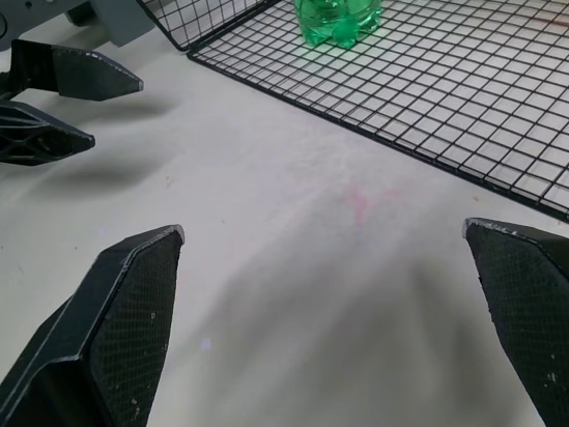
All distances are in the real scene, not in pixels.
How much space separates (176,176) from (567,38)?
235mm

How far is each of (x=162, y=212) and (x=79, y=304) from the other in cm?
14.9

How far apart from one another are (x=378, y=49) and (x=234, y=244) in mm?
174

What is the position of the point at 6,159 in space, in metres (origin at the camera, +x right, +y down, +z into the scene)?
(-0.125, -0.024, 0.183)

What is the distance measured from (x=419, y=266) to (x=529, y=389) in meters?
0.082

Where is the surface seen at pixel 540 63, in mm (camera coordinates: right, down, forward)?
(141, -83, 225)

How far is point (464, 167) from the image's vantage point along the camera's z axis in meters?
0.186

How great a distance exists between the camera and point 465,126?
0.670ft

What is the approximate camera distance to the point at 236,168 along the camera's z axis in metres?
0.222

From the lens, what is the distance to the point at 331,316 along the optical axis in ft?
0.501

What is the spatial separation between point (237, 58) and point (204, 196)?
0.460 ft

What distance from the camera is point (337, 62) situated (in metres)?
0.274

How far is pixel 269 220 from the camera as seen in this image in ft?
0.630

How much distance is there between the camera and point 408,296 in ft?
0.495

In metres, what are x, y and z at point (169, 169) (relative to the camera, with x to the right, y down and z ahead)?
(-0.065, -0.025, 0.232)

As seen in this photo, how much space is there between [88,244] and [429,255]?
16.2cm

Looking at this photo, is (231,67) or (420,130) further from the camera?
(231,67)

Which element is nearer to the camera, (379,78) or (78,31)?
(379,78)

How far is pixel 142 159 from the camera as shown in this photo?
0.799ft

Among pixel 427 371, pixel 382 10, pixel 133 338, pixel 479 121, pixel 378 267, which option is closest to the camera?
pixel 133 338

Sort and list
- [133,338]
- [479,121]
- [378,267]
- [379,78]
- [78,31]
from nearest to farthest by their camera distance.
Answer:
[133,338] < [378,267] < [479,121] < [379,78] < [78,31]

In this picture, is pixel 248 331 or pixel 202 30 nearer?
pixel 248 331

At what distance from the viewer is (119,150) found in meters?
0.253
